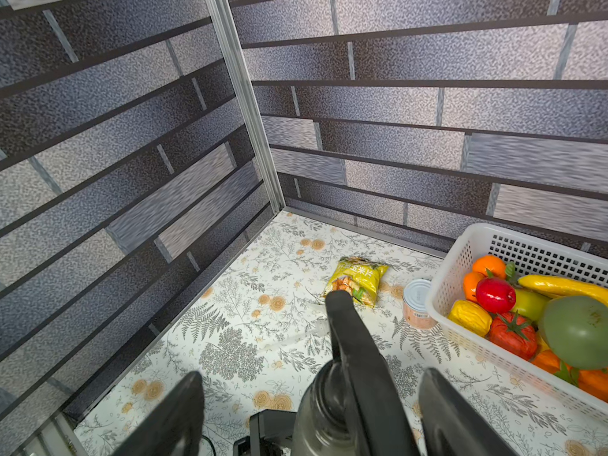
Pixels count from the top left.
[request] So how far away from us is the point at (274,402) in this picture (cm)?
[reply] 57.4
[request] nearer the camera? the point at (37,418) or the point at (553,438)
[reply] point at (553,438)
[request] the depth at the point at (226,329) (cm)?
[reply] 71.1
[request] Between the point at (19,398) and the point at (60,40), which is at greater depth?
[reply] point at (19,398)
[request] In this picture, how far from the camera is the point at (281,395) (cm)?
[reply] 57.9
